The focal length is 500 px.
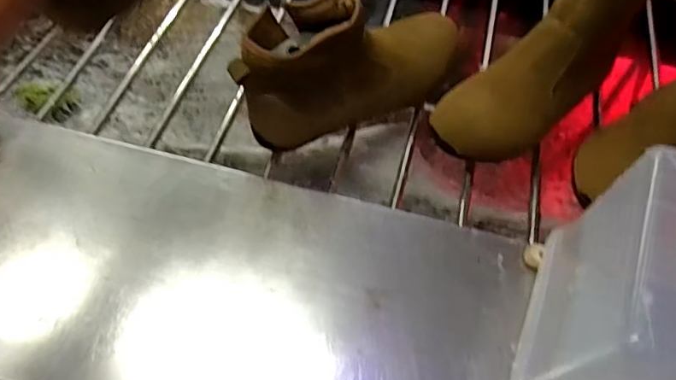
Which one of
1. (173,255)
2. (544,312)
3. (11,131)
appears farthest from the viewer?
(11,131)

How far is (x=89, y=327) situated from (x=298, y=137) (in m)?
0.27

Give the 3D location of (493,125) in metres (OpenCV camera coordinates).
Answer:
(0.161, -0.067, 0.531)

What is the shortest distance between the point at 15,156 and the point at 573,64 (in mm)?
587

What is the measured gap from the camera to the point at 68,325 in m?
0.42

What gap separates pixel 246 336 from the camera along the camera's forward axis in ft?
1.37

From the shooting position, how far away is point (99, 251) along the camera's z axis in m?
0.46

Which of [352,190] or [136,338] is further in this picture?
[352,190]

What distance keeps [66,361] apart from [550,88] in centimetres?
52.5

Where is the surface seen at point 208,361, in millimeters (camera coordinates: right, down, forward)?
(-104, 139, 408)

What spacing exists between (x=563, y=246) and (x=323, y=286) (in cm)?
20.5

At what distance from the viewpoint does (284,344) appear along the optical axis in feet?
1.37

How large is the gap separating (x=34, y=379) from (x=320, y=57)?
0.36m

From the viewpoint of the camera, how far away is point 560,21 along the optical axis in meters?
0.52

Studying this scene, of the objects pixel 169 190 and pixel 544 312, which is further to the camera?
pixel 169 190

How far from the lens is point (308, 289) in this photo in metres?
0.45

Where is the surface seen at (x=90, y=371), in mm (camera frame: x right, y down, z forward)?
(-199, 146, 401)

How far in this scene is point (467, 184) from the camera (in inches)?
21.96

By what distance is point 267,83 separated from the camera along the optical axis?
0.48m

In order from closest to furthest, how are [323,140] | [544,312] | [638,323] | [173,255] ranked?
[638,323] → [544,312] → [173,255] → [323,140]

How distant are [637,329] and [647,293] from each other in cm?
2.1

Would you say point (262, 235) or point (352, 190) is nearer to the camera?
point (262, 235)

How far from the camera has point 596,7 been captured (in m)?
0.51
